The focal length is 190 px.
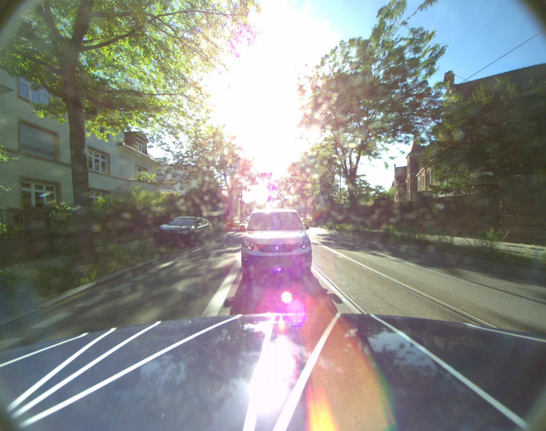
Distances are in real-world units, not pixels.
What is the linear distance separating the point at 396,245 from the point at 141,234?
50.2 ft

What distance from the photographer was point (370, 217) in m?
19.0

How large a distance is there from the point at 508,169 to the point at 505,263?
11.9 metres

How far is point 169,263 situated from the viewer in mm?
7235

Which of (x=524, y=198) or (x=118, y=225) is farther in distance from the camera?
(x=118, y=225)

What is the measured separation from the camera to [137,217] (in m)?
13.1

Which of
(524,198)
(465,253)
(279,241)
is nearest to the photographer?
(279,241)

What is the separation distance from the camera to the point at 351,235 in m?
15.0

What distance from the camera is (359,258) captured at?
7.35 meters

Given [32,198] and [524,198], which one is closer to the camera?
[524,198]

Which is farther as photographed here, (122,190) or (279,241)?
(122,190)

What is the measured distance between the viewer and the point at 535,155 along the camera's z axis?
1107cm

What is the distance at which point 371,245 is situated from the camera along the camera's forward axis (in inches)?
406

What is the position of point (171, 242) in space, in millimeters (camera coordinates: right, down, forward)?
(-5105, 1210, 9504)

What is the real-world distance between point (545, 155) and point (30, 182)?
30.0m

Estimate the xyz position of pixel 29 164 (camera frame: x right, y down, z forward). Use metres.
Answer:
(-13.86, -3.03, 10.86)

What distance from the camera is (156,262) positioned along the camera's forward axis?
7.17 m

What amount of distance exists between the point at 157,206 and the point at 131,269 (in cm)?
1053

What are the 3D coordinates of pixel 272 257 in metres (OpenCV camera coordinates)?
(-0.03, 0.88, 4.21)

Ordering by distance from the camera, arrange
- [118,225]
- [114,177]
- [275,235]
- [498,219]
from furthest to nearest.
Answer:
[114,177] → [118,225] → [498,219] → [275,235]

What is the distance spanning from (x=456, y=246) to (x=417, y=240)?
5.12ft

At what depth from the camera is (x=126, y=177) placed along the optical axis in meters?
18.3

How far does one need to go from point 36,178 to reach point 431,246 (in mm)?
21245
